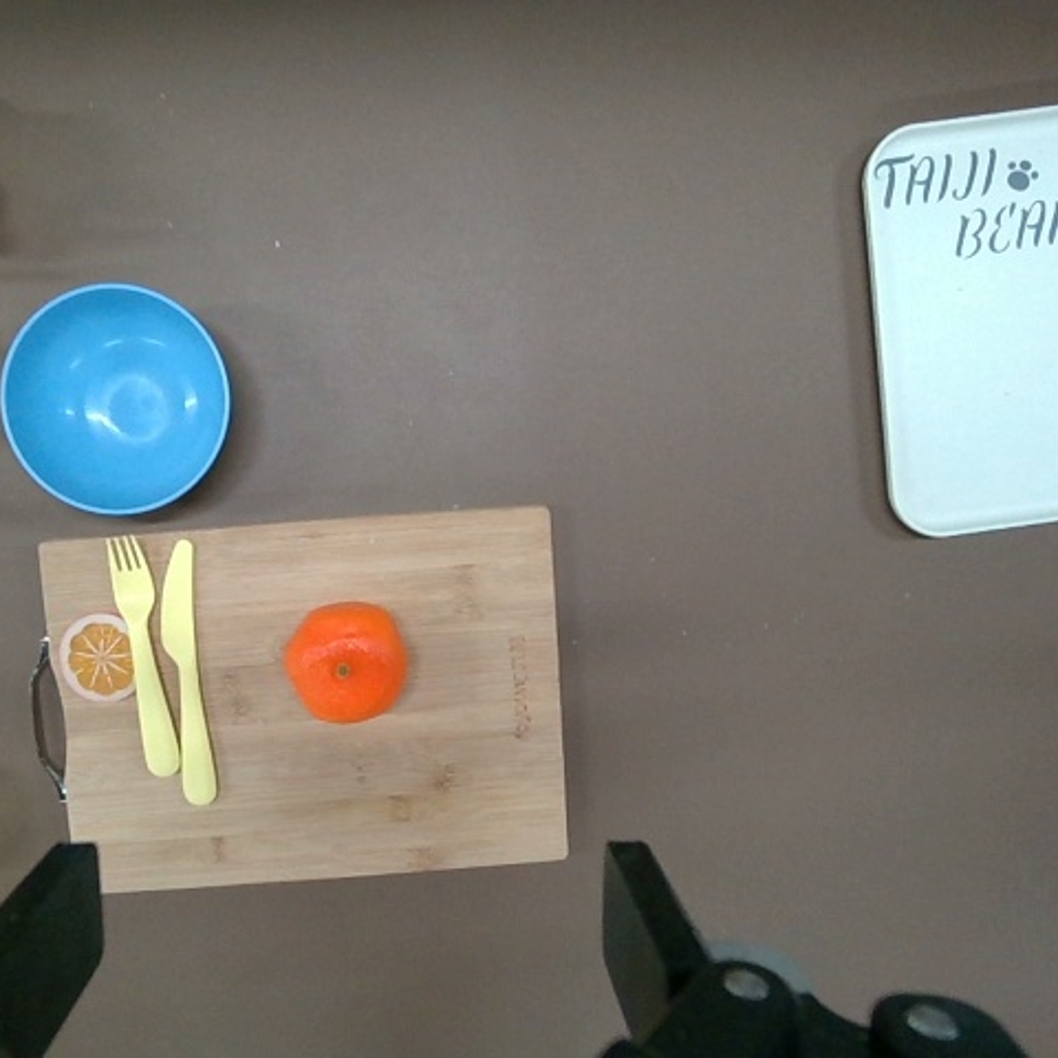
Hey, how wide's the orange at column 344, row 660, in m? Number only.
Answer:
0.072
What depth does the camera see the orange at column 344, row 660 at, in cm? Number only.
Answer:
49.3
